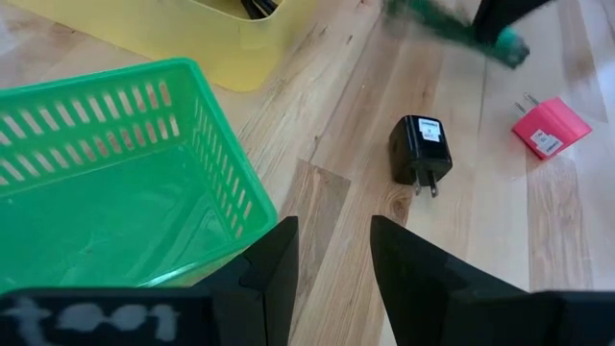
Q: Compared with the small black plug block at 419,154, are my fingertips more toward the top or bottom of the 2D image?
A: bottom
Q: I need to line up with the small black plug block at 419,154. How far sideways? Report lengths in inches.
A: right: 2.4
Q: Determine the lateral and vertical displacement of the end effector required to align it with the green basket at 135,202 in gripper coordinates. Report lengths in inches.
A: left: 4.4 and down: 0.8
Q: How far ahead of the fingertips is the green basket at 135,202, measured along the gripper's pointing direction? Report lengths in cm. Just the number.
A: 6.7
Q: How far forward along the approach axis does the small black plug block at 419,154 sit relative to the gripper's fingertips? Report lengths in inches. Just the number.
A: 3.8
